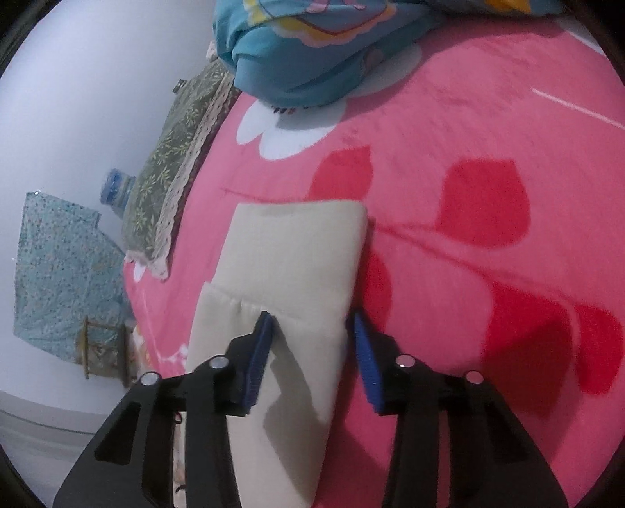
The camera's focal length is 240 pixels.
| the point at (x=506, y=173) camera depth (centimeters) | 7 |
| est. distance the point at (x=373, y=270) to the point at (x=202, y=210) (centimeters) | 23 |
| the point at (x=208, y=120) distance to camera (centimeters) | 34 |
| the point at (x=202, y=210) farther than the point at (x=394, y=331) by (centimeters) | 17 |
